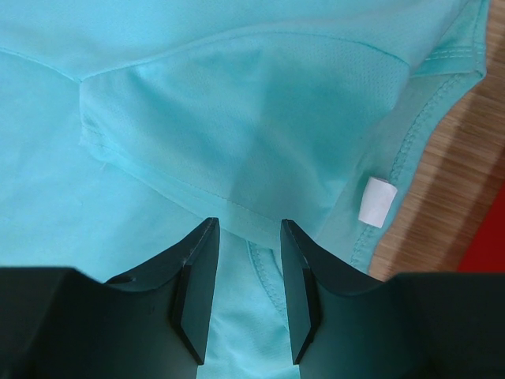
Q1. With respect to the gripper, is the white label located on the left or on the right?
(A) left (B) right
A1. B

